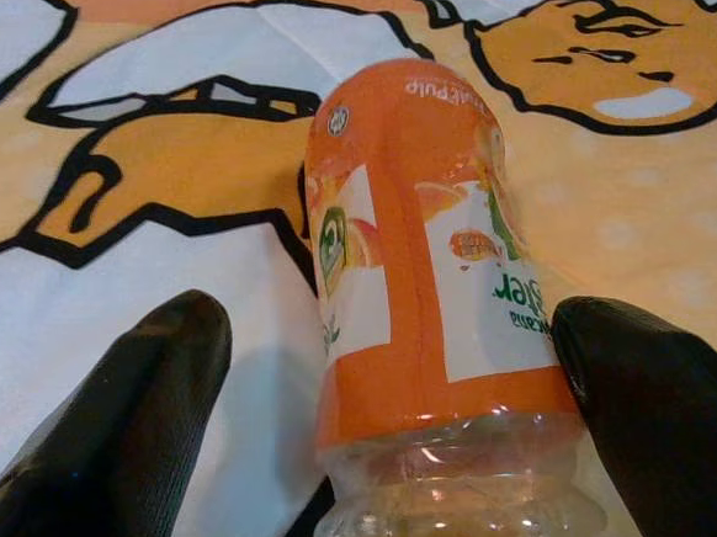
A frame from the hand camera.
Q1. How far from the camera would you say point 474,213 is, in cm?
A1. Approximately 10.6 centimeters

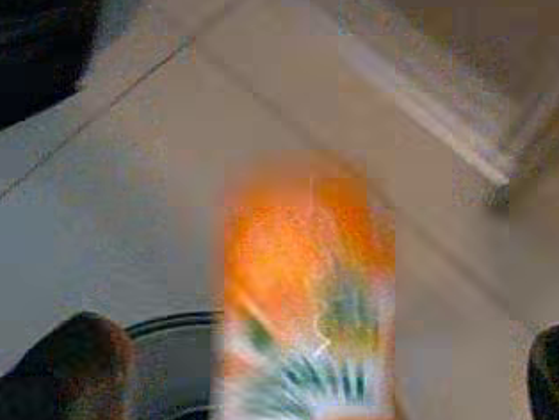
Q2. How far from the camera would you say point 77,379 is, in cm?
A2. Approximately 7.9 centimeters

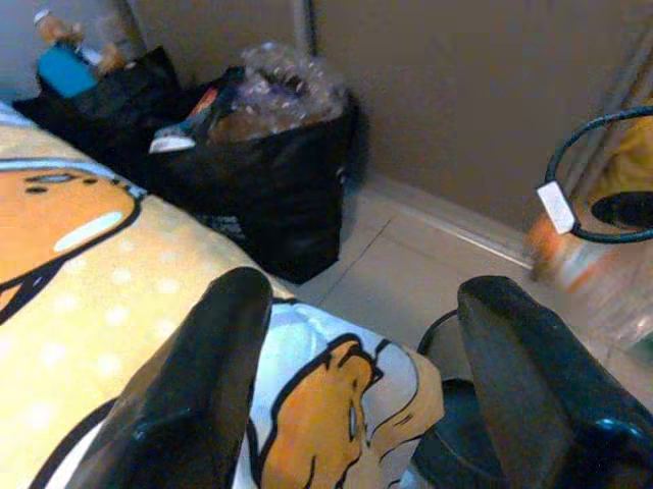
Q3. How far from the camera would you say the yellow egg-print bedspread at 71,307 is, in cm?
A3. Approximately 22.0 centimeters

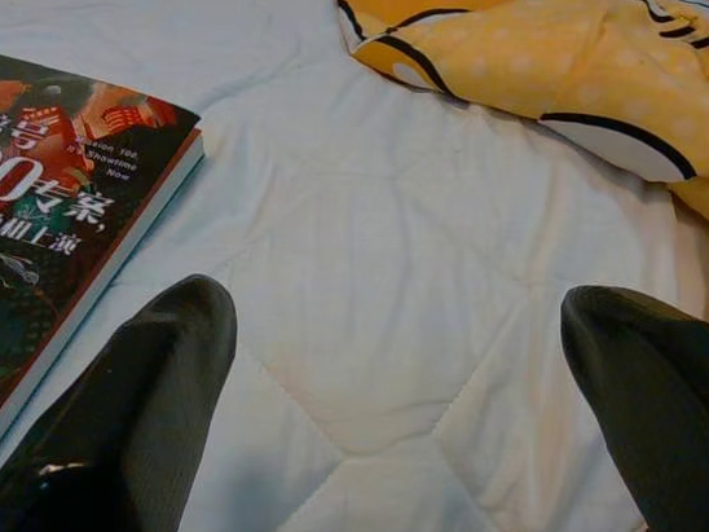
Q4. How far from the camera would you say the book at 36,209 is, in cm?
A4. Approximately 21.3 centimeters

